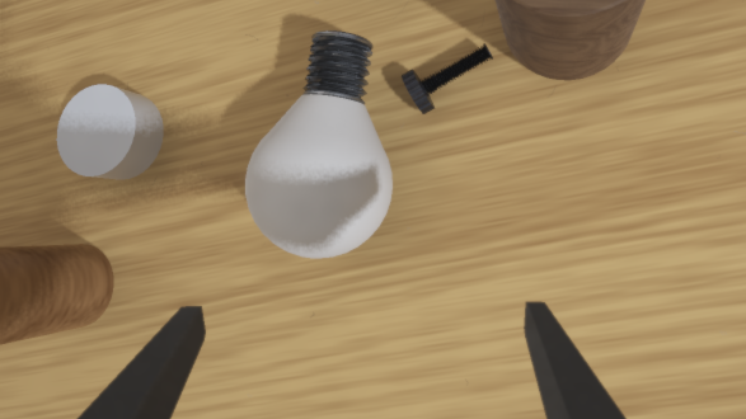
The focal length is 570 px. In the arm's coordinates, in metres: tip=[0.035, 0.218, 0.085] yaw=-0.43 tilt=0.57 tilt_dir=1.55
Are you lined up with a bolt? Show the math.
Bolt: pixel (441, 78)
Where the gripper would land: (452, 274)
Error right in the picture ≈ 0.000 m
Error up in the picture ≈ 0.080 m
Picture right, in the arm's axes = (cos(yaw), sin(yaw)) = (cos(-0.43), sin(-0.43)) = (0.909, -0.417)
Picture up, in the arm's axes = (-sin(yaw), cos(yaw)) = (0.417, 0.909)
Move = error right × picture right + error up × picture up = 0.000 × (0.909, -0.417) + 0.080 × (0.417, 0.909) = (0.033, 0.073) m
Target = tip + move = (0.035, 0.218) + (0.033, 0.073) = (0.068, 0.291) m
Length of the move = √(0.033² + 0.073²) = 0.080 m
Lined up (within 0.02 m)? 0.080 ≥ 0.02, so no
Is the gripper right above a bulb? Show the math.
Bulb: pixel (323, 159)
Where the gripper would land: (452, 274)
Error right in the picture ≈ -0.035 m
Error up in the picture ≈ 0.043 m
Picture right, in the arm's axes = (cos(yaw), sin(yaw)) = (cos(-0.43), sin(-0.43)) = (0.909, -0.417)
Picture up, in the arm's axes = (-sin(yaw), cos(yaw)) = (0.417, 0.909)
Move = error right × picture right + error up × picture up = -0.035 × (0.909, -0.417) + 0.043 × (0.417, 0.909) = (-0.014, 0.054) m
Target = tip + move = (0.035, 0.218) + (-0.014, 0.054) = (0.021, 0.272) m
Length of the move = √((-0.014)² + 0.054²) = 0.056 m
Lined up (within 0.02 m)? 0.056 ≥ 0.02, so no
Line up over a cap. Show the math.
Cap: pixel (109, 132)
Where the gripper would land: (452, 274)
Error right in the picture ≈ -0.155 m
Error up in the picture ≈ 0.064 m
Picture right, in the arm's axes = (cos(yaw), sin(yaw)) = (cos(-0.43), sin(-0.43)) = (0.909, -0.417)
Picture up, in the arm's axes = (-sin(yaw), cos(yaw)) = (0.417, 0.909)
Move = error right × picture right + error up × picture up = -0.155 × (0.909, -0.417) + 0.064 × (0.417, 0.909) = (-0.114, 0.123) m
Target = tip + move = (0.035, 0.218) + (-0.114, 0.123) = (-0.079, 0.341) m
Length of the move = √((-0.114)² + 0.123²) = 0.168 m
Lined up to begin with (within 0.02 m)? 0.168 ≥ 0.02, so no
